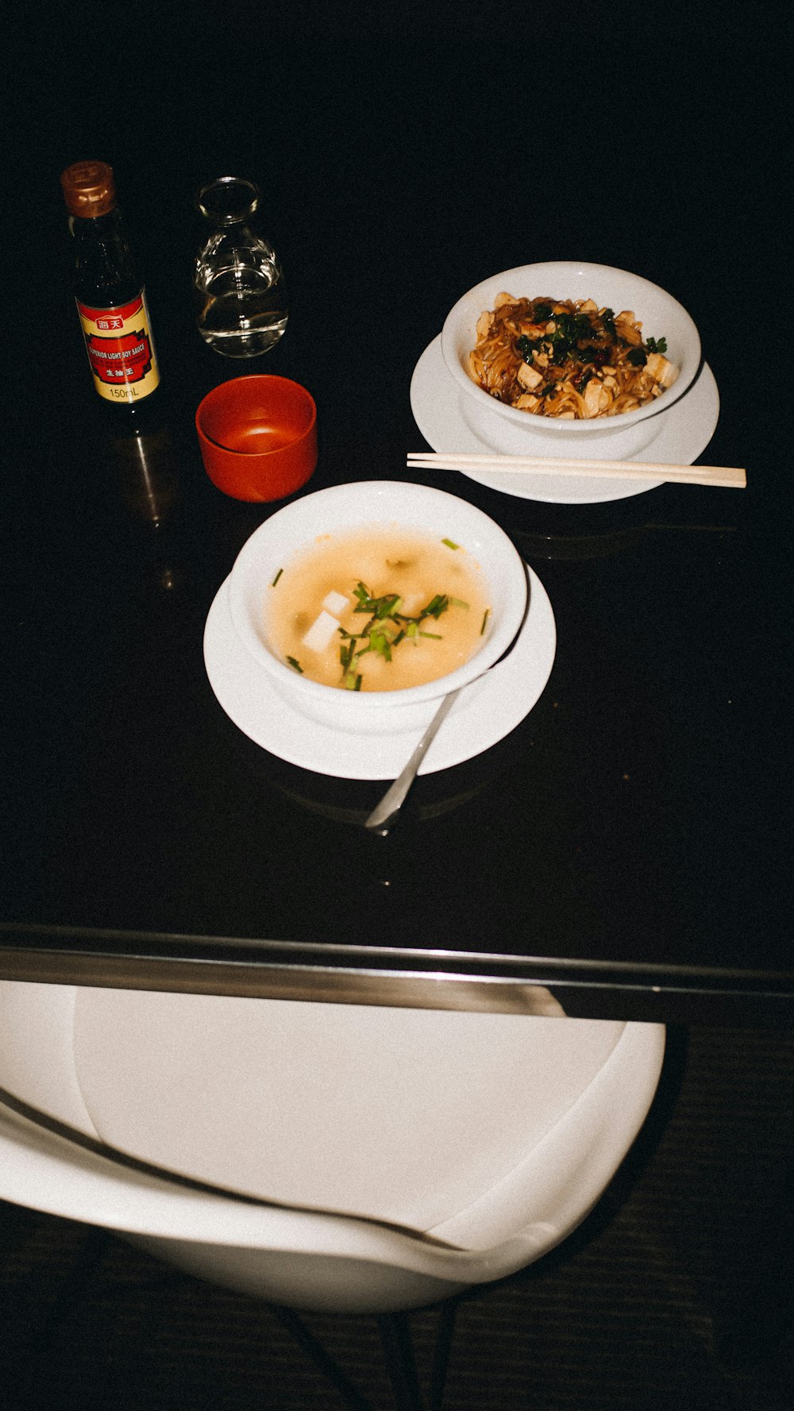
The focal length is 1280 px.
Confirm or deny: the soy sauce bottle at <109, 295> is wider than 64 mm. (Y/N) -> N
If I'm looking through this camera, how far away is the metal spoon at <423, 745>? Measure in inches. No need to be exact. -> 25 in
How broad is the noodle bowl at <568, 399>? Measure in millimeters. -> 160 mm
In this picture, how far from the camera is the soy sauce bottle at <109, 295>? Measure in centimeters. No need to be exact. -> 78 cm
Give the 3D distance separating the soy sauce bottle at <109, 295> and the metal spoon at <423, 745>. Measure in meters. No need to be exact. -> 0.35 m
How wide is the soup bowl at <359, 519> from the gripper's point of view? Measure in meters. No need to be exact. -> 0.16 m
